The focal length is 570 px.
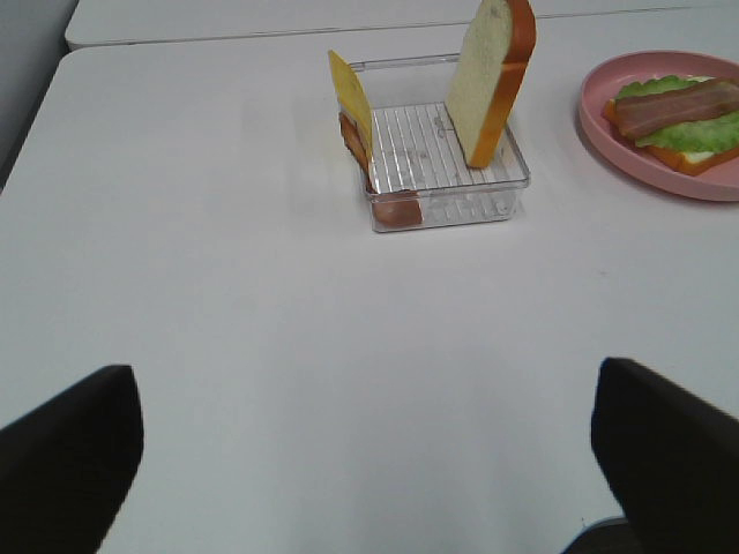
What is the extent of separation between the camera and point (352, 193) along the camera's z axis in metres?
0.513

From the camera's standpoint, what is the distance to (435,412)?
0.377 metres

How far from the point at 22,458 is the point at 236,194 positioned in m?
0.445

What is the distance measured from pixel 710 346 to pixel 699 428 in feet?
1.229

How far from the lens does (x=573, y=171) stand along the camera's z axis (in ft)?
1.737

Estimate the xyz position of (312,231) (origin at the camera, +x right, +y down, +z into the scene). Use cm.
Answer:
(-4.7, -1.7, 48.4)

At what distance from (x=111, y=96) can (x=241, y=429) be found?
16.37 inches

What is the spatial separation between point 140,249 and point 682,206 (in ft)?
1.519

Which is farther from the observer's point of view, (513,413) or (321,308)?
(321,308)

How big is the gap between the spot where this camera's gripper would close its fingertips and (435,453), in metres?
0.261

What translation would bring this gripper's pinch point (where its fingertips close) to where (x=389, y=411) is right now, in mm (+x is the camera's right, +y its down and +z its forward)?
(15, 74, 257)

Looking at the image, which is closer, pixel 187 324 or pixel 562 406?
pixel 562 406

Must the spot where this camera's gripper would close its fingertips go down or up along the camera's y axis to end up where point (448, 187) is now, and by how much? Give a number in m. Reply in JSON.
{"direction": "up", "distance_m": 0.082}

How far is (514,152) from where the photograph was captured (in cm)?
48.1

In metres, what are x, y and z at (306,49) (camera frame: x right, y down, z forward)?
(-0.071, -0.237, 0.669)

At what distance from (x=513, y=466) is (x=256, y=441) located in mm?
161

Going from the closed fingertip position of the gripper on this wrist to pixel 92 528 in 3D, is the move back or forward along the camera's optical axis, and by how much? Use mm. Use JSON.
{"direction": "back", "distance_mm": 20}

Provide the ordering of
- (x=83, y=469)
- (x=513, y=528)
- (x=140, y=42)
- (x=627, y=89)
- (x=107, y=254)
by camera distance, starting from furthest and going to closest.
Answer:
(x=140, y=42) > (x=627, y=89) > (x=107, y=254) > (x=513, y=528) > (x=83, y=469)

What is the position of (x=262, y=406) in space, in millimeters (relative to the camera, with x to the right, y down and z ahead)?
(-70, 103, 381)

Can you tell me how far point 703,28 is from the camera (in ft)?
2.260

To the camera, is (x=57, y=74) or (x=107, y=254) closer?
(x=107, y=254)

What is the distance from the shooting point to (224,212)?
49.9 cm

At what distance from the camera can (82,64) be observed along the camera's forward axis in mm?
651

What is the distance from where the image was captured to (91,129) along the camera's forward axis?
0.575 m

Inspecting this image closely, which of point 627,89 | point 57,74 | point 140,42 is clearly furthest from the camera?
point 140,42

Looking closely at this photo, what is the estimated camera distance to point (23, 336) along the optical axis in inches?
16.45

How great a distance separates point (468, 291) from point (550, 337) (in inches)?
2.69
